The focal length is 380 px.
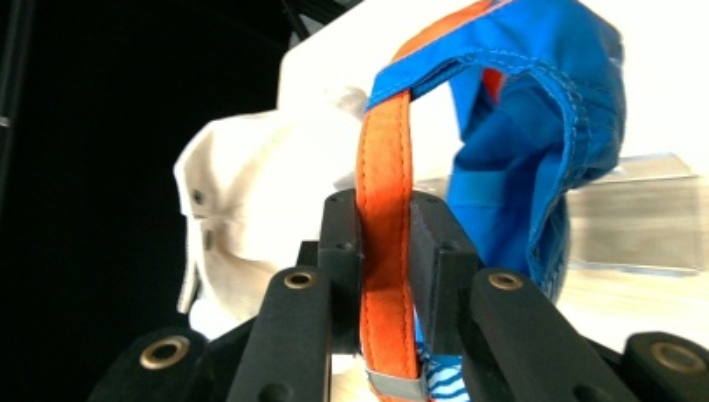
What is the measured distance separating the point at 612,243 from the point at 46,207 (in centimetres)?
124.4

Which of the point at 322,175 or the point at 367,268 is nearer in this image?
the point at 367,268

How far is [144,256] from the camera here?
45.27 inches

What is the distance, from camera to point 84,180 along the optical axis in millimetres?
1057

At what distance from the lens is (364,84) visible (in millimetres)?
515

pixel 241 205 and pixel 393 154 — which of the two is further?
pixel 241 205

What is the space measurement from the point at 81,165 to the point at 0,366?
0.536 metres

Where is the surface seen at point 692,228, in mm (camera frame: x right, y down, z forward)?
(219, 18, 248)

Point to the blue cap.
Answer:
[540,135]

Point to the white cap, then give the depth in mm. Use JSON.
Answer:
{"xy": [243, 198], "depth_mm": 236}

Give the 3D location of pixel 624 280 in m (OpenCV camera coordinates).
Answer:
(0.192, 0.057, 0.272)

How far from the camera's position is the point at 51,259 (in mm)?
1001

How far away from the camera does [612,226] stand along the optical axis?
0.281 m

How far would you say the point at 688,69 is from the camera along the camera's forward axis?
25.9 centimetres

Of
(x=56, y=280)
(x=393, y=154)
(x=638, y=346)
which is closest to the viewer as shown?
(x=638, y=346)

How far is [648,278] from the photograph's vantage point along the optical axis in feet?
0.859

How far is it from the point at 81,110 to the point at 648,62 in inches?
50.21

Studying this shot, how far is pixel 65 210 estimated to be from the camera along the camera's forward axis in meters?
1.026

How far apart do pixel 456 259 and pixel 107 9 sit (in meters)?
1.419
